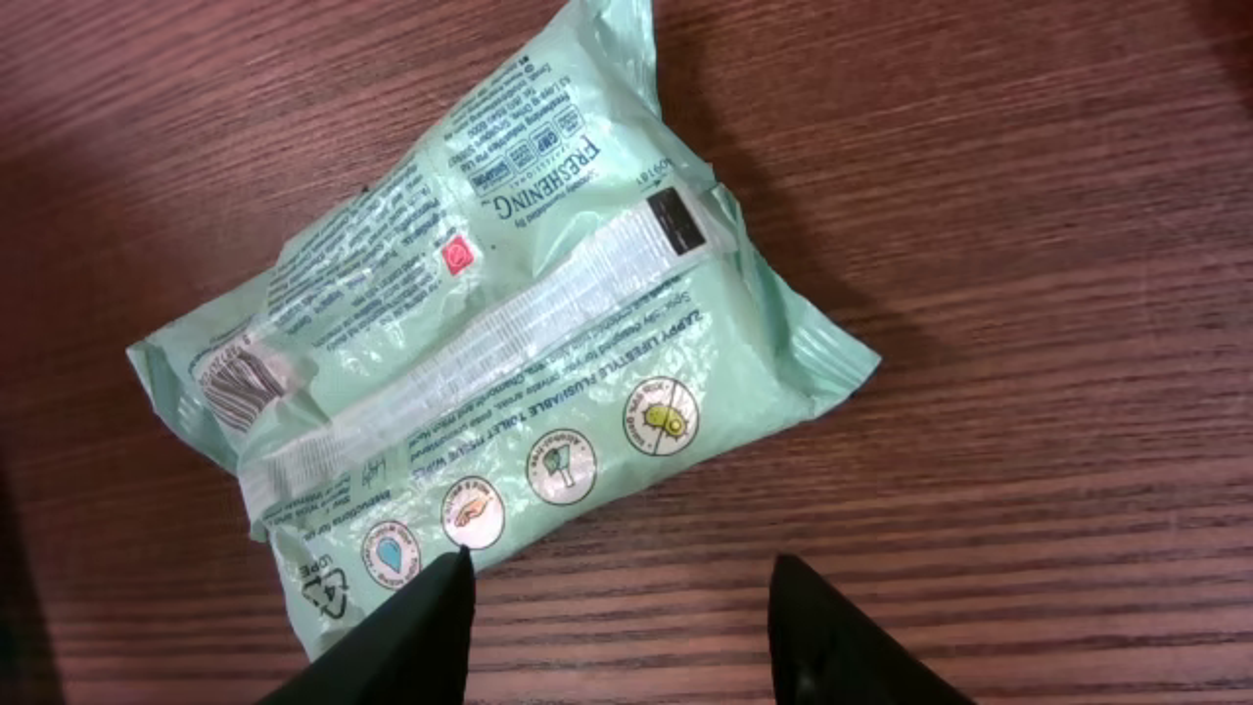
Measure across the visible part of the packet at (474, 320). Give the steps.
Physical size ~ 6.7 cm
Edge pixels: (384, 179), (592, 506)
Size in the image = sqrt((592 - 384)**2 + (506 - 179)**2) = 388 px
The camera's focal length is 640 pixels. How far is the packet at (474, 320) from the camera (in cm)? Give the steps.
Depth = focal length * physical size / size in the image = 640 * 6.7 / 388 = 11.1 cm
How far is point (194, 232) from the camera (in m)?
0.15
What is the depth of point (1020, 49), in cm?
10.5
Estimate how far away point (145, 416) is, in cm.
16.4
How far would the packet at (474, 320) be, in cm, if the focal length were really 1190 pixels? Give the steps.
Depth = focal length * physical size / size in the image = 1190 * 6.7 / 388 = 20.5 cm
